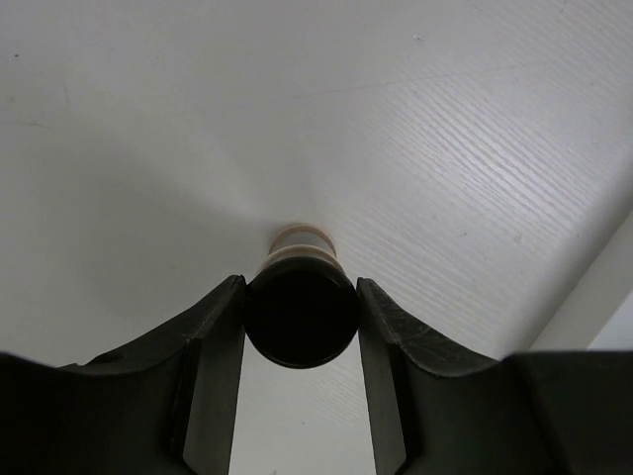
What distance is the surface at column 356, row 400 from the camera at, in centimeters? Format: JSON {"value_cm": 26.0}
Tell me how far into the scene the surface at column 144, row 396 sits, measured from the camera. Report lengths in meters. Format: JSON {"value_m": 0.060}
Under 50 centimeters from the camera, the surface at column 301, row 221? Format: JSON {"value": true}
